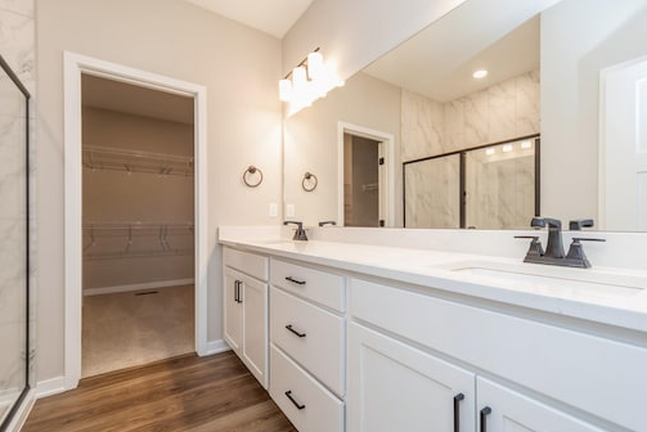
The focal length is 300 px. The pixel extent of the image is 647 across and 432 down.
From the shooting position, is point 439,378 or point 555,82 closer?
point 439,378

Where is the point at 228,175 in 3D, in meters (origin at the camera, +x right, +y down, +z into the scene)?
(-0.74, -0.32, 2.31)

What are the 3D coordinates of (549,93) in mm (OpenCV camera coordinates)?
(758, -416, 1009)

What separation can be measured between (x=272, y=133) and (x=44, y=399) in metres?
2.19

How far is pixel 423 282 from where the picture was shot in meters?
0.75

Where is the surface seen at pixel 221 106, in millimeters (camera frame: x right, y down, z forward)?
(-788, -855, 2270)

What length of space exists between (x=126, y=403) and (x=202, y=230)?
1.06 meters

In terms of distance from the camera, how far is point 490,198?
1.20m

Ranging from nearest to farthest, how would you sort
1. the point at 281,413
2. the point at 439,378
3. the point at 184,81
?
the point at 439,378 → the point at 281,413 → the point at 184,81

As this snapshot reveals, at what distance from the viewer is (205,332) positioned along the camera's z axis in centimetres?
222

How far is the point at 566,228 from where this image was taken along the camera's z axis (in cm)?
97

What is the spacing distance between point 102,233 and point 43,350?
9.22ft

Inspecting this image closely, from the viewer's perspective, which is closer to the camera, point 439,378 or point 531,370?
point 531,370

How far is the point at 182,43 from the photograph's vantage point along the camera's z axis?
6.94ft

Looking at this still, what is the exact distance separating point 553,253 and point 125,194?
15.9ft

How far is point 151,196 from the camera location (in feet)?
14.5

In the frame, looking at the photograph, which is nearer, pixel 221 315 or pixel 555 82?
pixel 555 82

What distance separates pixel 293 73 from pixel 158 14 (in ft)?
3.32

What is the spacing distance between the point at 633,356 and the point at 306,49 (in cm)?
242

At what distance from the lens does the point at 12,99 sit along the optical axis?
153 centimetres

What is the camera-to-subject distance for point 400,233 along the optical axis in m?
1.56

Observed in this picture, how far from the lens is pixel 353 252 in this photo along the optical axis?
1.34 meters

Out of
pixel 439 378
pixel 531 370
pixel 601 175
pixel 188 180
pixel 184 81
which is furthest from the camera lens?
pixel 188 180
